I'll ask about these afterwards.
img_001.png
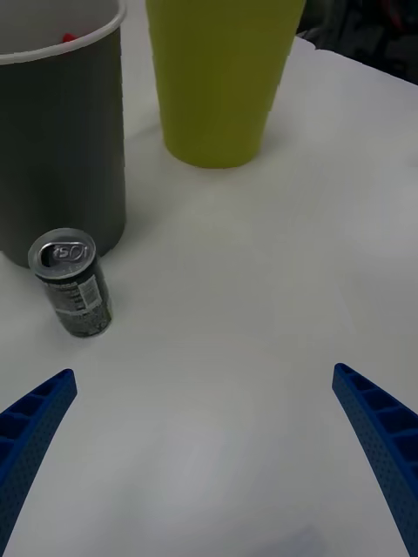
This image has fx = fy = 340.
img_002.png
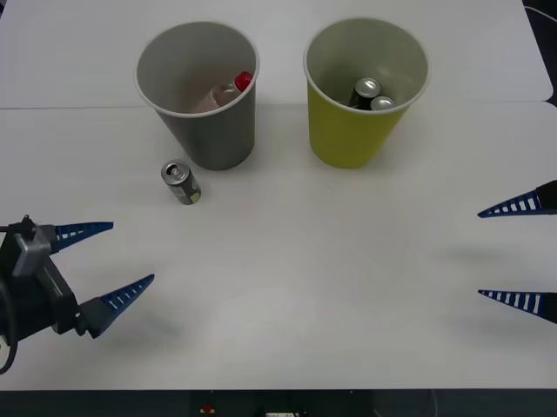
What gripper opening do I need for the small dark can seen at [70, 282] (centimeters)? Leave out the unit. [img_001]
4.9
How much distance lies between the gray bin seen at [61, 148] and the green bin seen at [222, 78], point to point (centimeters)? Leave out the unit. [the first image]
23.2
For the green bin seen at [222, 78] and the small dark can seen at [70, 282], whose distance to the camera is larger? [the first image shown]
green bin
